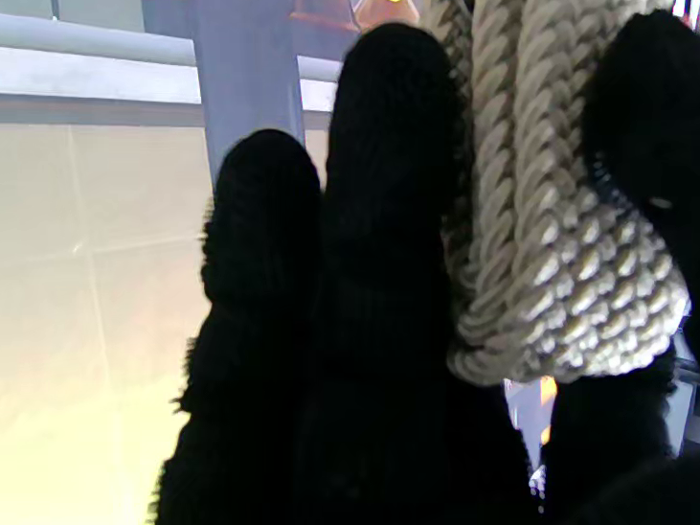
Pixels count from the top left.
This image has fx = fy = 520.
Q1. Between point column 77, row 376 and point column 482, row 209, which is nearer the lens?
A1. Point column 482, row 209

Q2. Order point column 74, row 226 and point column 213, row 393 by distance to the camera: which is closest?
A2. Point column 213, row 393

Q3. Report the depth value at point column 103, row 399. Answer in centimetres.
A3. 37.3 cm

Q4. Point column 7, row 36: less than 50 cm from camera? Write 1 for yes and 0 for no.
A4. 1

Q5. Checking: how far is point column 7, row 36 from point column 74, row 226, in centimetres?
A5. 11.1 cm

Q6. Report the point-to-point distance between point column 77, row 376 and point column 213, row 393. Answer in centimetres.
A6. 30.3 cm

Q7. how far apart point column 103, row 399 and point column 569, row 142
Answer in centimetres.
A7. 36.3 cm

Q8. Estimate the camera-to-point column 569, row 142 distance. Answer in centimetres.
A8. 8.2 cm

